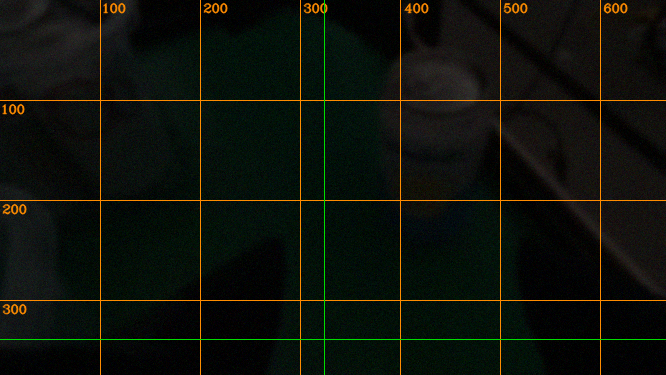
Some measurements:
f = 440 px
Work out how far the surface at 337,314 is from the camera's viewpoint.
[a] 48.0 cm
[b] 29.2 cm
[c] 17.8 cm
b
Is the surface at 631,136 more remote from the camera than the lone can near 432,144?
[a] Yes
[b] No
a
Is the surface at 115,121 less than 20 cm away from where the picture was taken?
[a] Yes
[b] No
b
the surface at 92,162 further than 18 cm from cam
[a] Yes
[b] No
a
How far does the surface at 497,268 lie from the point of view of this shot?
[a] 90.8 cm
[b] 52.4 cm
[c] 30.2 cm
c
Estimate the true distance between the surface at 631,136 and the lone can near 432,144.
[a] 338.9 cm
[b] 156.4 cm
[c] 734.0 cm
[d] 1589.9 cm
b
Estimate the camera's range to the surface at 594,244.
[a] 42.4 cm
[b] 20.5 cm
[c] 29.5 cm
c
